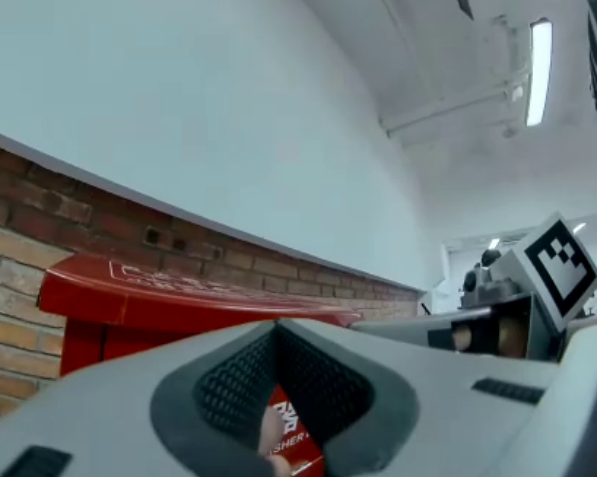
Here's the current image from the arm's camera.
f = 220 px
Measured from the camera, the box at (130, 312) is 4 in away.
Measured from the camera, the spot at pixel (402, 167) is 92 in away.
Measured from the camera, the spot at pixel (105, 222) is 15 in away.
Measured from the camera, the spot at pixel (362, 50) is 56 in away.
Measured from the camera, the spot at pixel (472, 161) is 115 in away.
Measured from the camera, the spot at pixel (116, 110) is 12 in away.
